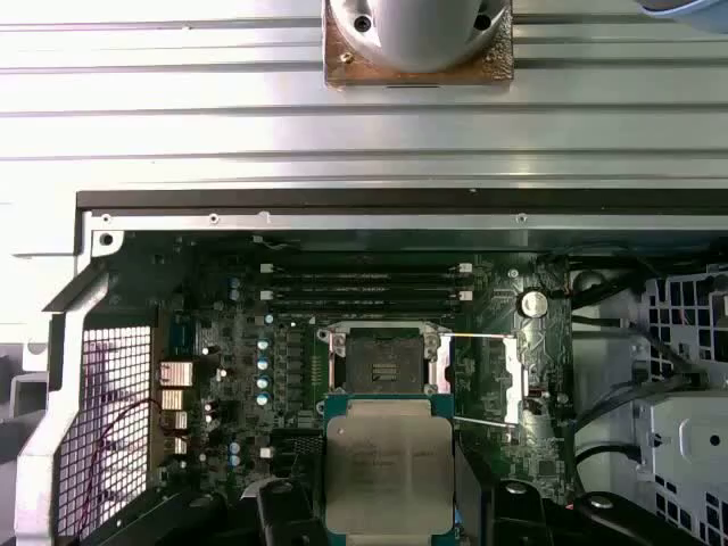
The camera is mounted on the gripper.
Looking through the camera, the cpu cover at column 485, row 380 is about 34.1 cm away.
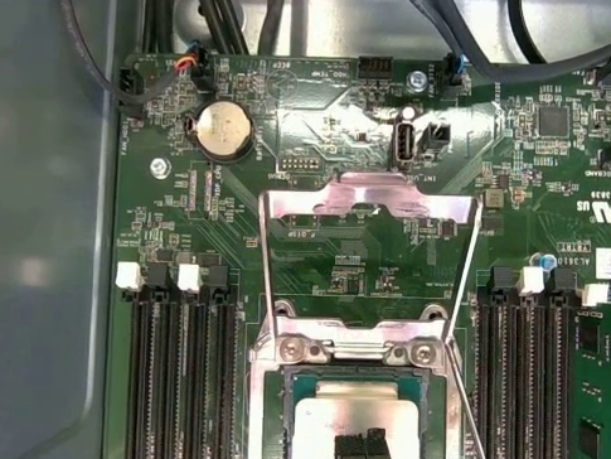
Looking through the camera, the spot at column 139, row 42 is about 20.5 cm away.
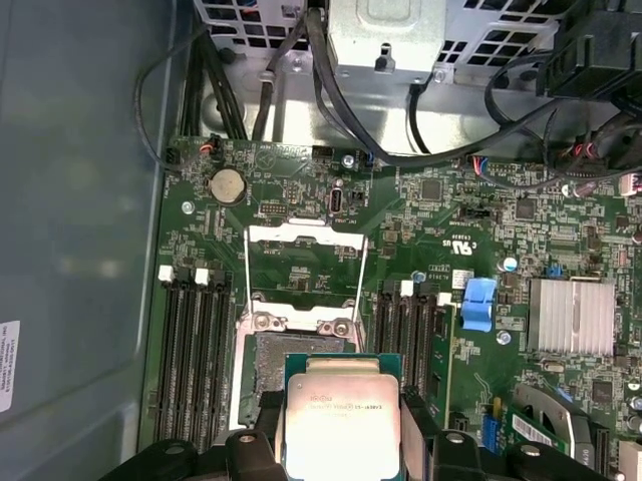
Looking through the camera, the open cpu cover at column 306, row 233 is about 24.0 cm away.
